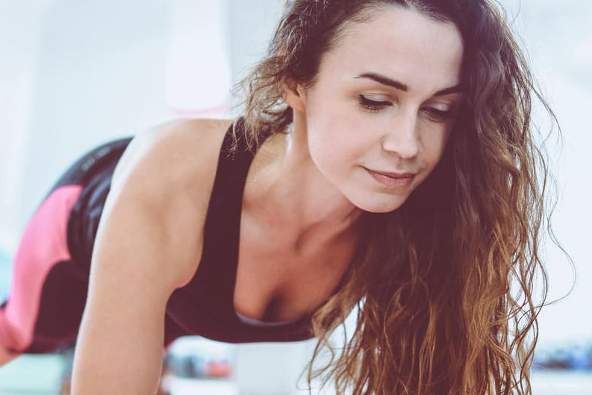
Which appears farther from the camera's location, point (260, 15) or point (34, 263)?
point (260, 15)

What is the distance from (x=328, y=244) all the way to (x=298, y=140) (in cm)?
19

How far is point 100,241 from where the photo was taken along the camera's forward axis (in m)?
1.20

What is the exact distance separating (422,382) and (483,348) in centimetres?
9

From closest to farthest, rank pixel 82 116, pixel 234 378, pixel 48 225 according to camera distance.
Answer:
pixel 48 225, pixel 234 378, pixel 82 116

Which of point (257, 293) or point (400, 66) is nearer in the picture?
point (400, 66)

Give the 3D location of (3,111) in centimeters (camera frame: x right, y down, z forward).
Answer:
(-216, -64, 695)

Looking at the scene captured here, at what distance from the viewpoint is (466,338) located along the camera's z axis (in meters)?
1.26

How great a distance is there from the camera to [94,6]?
6186 mm

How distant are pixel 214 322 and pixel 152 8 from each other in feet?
14.2

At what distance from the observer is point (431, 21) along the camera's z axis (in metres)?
1.12

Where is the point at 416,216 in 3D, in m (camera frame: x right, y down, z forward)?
(0.17, 0.03, 1.34)

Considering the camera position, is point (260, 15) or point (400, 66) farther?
point (260, 15)

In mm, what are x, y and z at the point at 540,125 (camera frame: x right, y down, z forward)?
(342, -99, 1393)

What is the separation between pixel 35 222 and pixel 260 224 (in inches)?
29.1

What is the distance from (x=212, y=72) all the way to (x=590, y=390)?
280 cm

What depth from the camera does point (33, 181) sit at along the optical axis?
6725 millimetres

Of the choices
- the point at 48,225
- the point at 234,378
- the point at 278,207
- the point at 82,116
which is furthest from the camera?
the point at 82,116

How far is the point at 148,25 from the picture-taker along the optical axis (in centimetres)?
569

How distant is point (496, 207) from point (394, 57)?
0.27 meters

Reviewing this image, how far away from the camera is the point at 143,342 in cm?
112

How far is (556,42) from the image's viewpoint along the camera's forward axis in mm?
3101

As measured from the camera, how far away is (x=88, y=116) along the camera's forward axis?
653 centimetres
